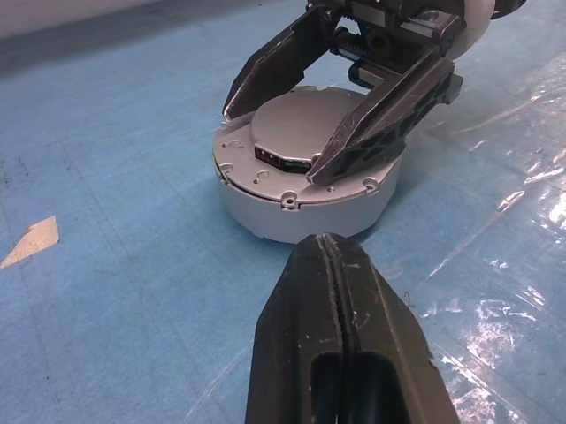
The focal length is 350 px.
Relative to the camera, the point at (25, 107) is deeper than the motor housing at (266, 216) by 16.2 centimetres.
The range from the camera to the point at (516, 51) is 31.3 centimetres.
The scene depth at the lid at (305, 146) is 15.1 centimetres.
By my estimate, the point at (318, 197) is 14.1 centimetres from the camera.
The distance between the lens and the point at (125, 56) is 38.6 centimetres.
The camera's distance to the point at (429, 56) comes out to 13.7 centimetres.
Straight-line distance, the motor housing at (266, 216) to the lid at (305, 146): 3.5 centimetres.
From where the picture was taken, the point at (351, 197) is about 14.2 centimetres away.
